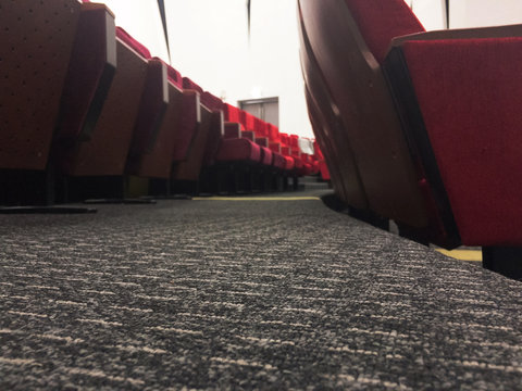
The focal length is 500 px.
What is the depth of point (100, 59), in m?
2.050
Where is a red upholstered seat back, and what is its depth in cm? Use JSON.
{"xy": [133, 42], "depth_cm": 284.3}
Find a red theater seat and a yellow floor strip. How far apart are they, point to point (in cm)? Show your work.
Red theater seat: pixel (124, 115), depth ≈ 252.4 cm
Yellow floor strip: pixel (256, 199), depth ≈ 392.1 cm
Offset in the image plane ≈ 78.9 cm
Depth offset = 392.1 - 252.4 = 139.7 cm
Distance = √(offset in the image plane² + depth offset²) = √(78.9² + 139.7²) = 160.4 cm
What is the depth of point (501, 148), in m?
1.404
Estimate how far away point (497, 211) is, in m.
1.421
